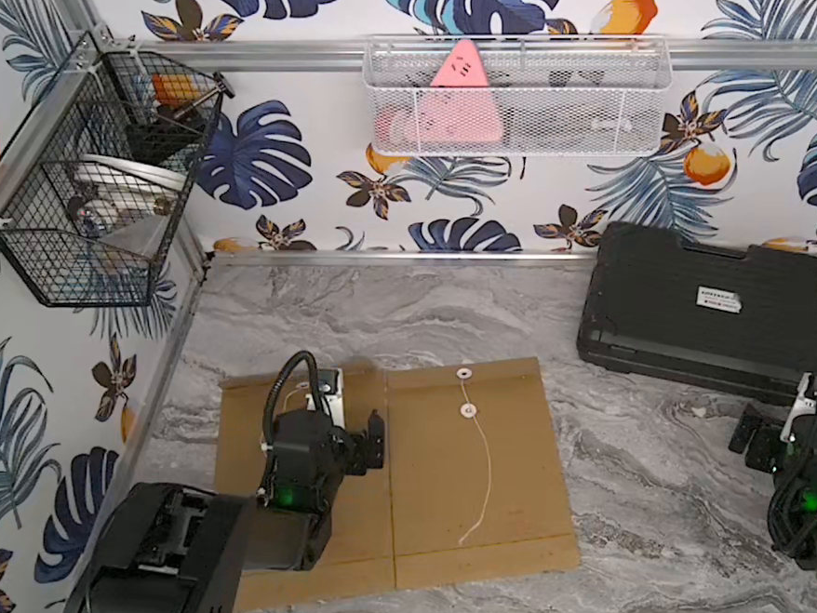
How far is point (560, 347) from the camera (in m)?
1.119
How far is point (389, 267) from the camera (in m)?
1.230
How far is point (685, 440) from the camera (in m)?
1.014
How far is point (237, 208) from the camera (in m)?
1.218
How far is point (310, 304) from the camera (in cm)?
117.9
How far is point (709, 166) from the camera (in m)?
1.130
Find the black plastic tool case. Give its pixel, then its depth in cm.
(758, 319), 107.2 cm
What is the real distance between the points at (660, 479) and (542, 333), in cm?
30.4
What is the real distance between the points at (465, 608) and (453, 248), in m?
0.652
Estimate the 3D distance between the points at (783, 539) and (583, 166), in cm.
65.3
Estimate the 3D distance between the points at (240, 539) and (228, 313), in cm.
73.0
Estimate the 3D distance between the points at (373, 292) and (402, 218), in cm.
14.2
